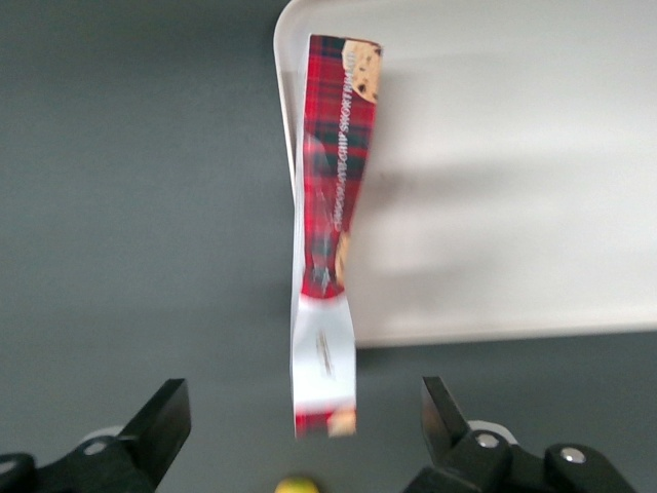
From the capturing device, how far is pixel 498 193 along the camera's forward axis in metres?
0.29

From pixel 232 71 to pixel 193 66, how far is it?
0.03m

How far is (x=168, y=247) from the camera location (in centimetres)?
32.6

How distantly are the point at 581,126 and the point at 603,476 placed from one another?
0.854 ft

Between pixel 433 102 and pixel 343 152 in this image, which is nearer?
pixel 343 152

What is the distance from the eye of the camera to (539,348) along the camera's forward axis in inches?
12.90

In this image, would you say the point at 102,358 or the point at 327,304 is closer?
the point at 327,304

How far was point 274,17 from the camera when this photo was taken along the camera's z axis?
0.904 feet

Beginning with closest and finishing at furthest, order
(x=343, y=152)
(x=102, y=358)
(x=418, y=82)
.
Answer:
(x=343, y=152) → (x=418, y=82) → (x=102, y=358)

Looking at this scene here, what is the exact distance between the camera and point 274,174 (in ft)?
1.00

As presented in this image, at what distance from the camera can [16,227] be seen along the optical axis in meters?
0.33

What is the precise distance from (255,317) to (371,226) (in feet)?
0.41

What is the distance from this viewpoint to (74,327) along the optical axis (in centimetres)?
35.2

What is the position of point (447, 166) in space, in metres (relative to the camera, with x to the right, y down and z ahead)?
(0.085, -0.063, 0.293)

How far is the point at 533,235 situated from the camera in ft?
0.99

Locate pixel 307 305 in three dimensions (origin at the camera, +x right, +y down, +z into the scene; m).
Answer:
(-0.014, 0.031, 0.234)

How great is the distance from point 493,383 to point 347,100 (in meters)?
0.27

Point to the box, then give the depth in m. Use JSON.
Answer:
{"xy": [329, 227], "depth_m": 0.222}
